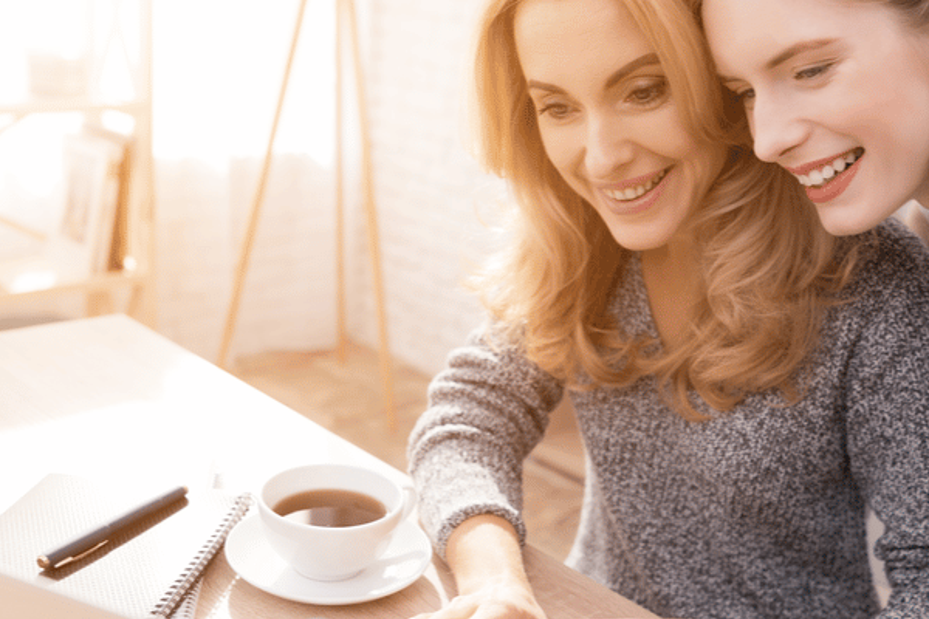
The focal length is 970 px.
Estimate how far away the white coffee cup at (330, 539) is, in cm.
71.3
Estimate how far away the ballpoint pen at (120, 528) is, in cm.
71.0
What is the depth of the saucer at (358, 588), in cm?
72.3
